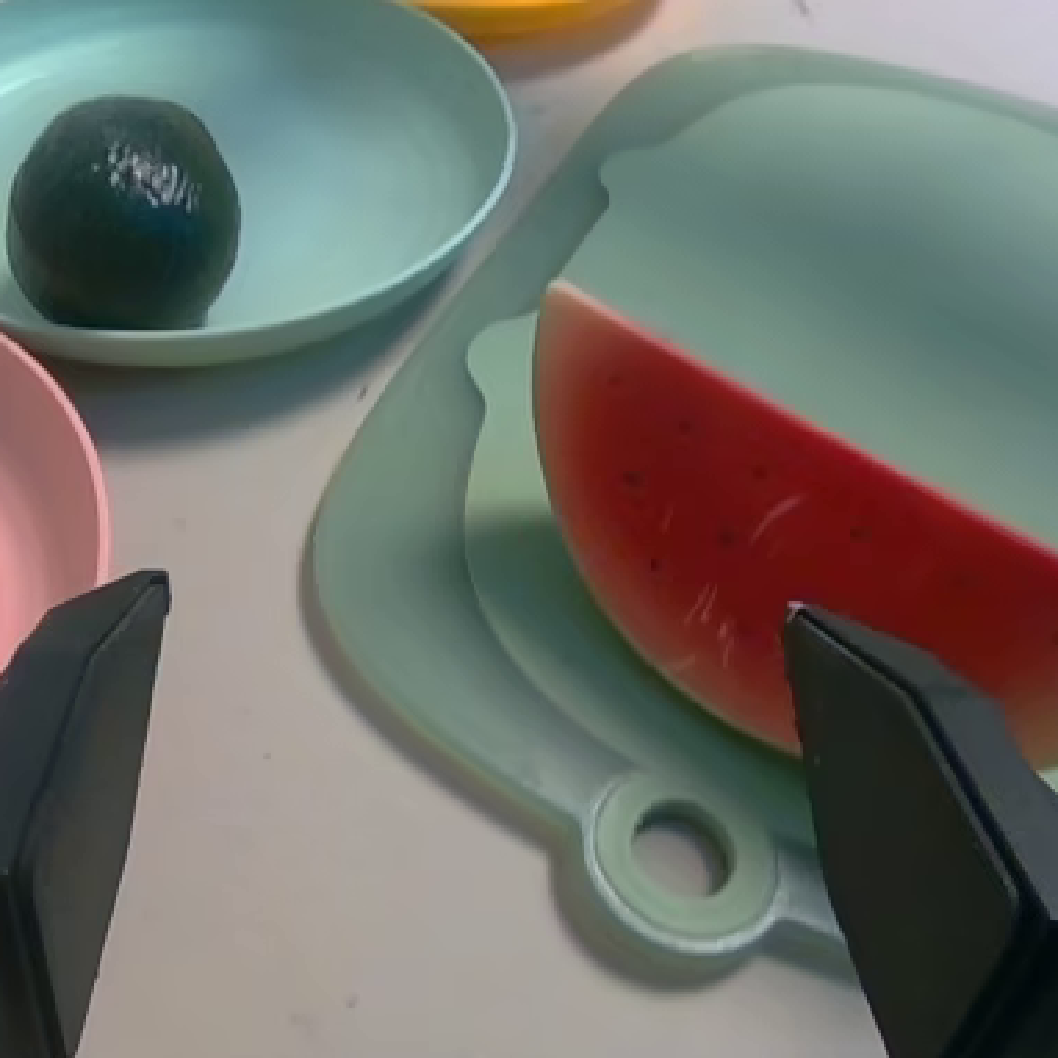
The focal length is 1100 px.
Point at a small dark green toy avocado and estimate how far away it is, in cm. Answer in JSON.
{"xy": [123, 209], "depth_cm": 25.8}
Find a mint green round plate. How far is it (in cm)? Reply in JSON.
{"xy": [358, 123], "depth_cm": 35.3}
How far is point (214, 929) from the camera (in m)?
0.194
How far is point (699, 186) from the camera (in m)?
0.336
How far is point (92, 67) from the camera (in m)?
0.362
